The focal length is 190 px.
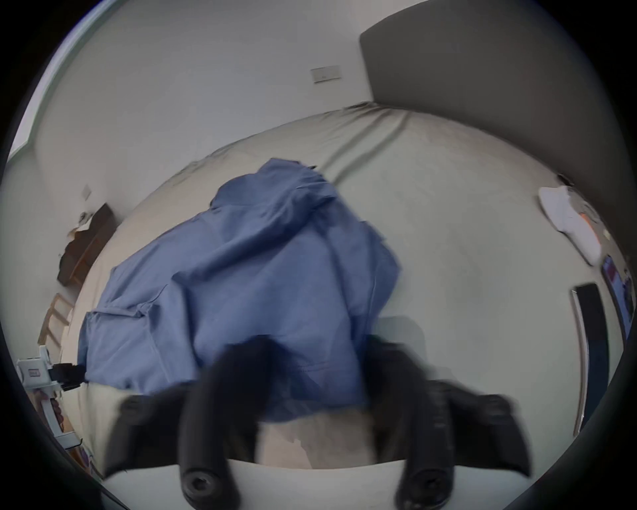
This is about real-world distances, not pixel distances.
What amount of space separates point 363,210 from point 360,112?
0.81 meters

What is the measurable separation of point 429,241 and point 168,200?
2.713 feet

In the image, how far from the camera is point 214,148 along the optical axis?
96.1 cm

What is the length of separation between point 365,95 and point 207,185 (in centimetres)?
108.5

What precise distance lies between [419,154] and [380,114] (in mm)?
480

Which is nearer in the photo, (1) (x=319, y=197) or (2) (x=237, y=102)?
(1) (x=319, y=197)

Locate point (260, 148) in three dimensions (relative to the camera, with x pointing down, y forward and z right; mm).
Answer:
(-389, 593, -209)

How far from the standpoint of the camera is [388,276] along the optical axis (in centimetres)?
17.1

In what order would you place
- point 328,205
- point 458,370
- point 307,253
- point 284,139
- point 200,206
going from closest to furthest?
point 458,370, point 307,253, point 328,205, point 200,206, point 284,139

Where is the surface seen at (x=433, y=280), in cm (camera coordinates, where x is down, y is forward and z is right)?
(1.9, 13.1, 9.1)

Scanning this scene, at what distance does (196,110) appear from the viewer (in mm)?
752

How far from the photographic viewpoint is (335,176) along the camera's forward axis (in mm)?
276

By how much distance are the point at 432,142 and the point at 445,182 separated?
18.7 centimetres

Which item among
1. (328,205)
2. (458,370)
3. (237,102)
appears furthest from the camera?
(237,102)

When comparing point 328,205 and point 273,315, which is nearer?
point 273,315

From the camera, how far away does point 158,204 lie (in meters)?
0.61

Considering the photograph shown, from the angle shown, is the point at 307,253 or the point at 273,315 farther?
the point at 307,253

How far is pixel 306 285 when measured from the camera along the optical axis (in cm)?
18.3

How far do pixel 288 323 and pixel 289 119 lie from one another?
1188 millimetres

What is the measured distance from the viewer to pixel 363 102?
905 mm

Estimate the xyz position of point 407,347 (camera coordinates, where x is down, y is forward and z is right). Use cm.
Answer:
(6.0, 10.6, 5.9)

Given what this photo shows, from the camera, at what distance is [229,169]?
51.2 centimetres

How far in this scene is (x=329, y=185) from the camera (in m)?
0.27
